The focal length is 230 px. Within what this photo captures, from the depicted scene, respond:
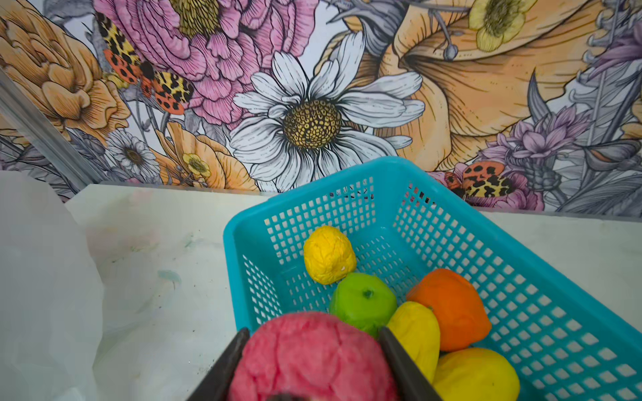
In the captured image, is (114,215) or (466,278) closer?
(466,278)

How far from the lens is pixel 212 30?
0.316m

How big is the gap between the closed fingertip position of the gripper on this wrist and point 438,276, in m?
0.196

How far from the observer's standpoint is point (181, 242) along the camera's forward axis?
16.15 inches

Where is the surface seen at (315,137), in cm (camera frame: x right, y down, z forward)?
(0.1, -12.0, 38.9)

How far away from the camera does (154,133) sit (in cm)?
46.8

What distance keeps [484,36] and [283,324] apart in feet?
1.146

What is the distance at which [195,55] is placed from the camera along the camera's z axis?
0.343m

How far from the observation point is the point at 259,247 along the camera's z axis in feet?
0.988

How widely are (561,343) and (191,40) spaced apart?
1.746ft

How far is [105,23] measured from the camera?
1.122 feet

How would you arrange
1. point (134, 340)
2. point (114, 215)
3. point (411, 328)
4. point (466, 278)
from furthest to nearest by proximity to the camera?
point (114, 215) > point (134, 340) > point (466, 278) > point (411, 328)

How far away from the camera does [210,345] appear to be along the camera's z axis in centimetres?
28.5

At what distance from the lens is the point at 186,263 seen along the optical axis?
0.375 meters

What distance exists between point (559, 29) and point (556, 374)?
0.317 meters

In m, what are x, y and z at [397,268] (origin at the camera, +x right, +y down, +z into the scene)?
(0.117, 0.075, 0.316)

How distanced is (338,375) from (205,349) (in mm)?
287

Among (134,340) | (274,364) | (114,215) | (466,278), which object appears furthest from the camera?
(114,215)

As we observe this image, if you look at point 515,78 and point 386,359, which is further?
point 515,78

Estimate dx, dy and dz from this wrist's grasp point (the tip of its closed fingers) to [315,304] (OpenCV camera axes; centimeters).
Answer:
(0.2, 6.5, 20.5)

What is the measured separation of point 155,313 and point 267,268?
0.174 metres

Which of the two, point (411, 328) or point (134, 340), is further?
point (134, 340)

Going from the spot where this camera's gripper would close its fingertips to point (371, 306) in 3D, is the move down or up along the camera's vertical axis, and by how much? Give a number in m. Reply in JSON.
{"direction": "down", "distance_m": 0.039}

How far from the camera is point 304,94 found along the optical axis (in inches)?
13.53

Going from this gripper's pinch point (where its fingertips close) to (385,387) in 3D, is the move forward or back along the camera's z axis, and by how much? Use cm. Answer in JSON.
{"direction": "back", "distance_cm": 2.8}

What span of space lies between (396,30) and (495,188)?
0.285 m

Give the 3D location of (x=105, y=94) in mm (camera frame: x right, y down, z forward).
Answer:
(-400, -212, 430)
